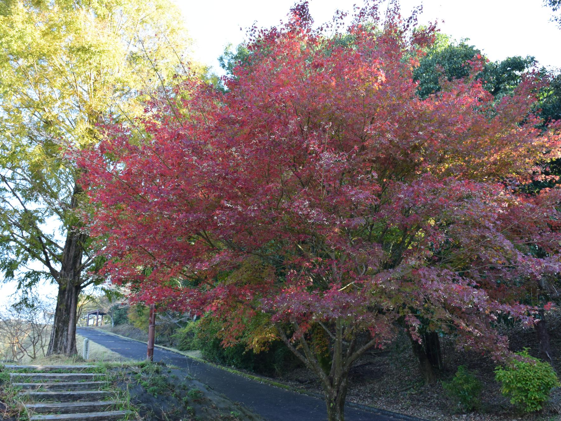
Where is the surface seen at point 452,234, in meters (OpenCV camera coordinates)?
(2.62, 0.37, 6.07)

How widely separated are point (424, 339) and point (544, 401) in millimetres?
4377

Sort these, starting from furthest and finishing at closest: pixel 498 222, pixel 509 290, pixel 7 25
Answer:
pixel 7 25 > pixel 509 290 > pixel 498 222

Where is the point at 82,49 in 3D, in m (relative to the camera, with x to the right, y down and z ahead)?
(-5.81, -4.71, 11.75)

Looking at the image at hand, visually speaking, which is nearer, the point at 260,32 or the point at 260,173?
the point at 260,173

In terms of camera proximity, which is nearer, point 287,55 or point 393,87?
point 393,87

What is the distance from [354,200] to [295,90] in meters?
1.91

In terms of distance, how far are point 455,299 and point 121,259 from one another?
5.67 meters

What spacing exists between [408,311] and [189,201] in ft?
13.7

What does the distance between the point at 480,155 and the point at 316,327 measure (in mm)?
8473

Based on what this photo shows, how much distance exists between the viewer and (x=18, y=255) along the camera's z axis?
12440 millimetres

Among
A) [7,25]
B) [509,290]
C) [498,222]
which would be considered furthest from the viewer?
[7,25]

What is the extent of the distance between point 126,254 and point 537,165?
9669 millimetres

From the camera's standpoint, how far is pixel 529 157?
683 centimetres

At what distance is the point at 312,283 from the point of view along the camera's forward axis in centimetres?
767

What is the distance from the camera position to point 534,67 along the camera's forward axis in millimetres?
8579

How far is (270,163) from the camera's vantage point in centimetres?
623

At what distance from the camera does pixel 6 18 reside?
11.5 meters

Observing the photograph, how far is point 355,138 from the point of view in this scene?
6.41 m

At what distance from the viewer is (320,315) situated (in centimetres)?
620

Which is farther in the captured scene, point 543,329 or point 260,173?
point 543,329

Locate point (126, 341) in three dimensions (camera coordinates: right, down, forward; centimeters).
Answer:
(-1234, 1047, 3205)

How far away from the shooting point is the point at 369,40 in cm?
815
